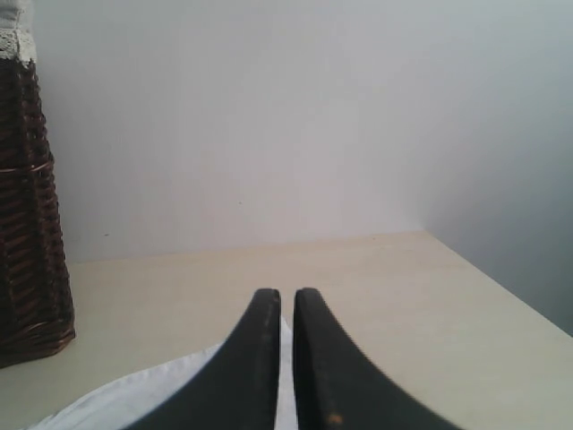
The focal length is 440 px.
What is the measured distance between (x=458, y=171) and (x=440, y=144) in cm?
6.6

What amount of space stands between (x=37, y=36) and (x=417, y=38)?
526 millimetres

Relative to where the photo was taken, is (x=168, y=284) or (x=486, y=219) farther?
(x=486, y=219)

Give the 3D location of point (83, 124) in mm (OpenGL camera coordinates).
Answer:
(-280, 101, -618)

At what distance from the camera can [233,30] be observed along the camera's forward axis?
61.2 centimetres

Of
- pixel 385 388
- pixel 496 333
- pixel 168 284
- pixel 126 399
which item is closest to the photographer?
pixel 385 388

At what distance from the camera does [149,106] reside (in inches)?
24.66

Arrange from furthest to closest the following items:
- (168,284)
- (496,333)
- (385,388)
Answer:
1. (168,284)
2. (496,333)
3. (385,388)

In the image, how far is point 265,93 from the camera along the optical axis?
65.2 centimetres

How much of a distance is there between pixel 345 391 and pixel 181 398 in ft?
0.084

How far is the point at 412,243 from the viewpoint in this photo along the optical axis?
0.756 metres

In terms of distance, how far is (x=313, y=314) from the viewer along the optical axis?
0.098 metres

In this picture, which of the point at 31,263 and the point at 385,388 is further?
the point at 31,263

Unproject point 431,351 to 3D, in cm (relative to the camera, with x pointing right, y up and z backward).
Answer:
(15.9, -16.8, -48.5)

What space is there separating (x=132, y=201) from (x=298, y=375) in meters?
0.613

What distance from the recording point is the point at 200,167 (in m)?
0.673

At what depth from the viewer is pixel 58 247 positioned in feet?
1.555

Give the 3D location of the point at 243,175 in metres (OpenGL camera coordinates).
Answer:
(-0.065, 0.036, -0.691)

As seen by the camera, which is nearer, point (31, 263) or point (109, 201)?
point (31, 263)

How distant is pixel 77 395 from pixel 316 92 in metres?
0.490

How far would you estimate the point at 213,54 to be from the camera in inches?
24.34

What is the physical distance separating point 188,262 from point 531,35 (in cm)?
64.8

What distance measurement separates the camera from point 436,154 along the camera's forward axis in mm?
747
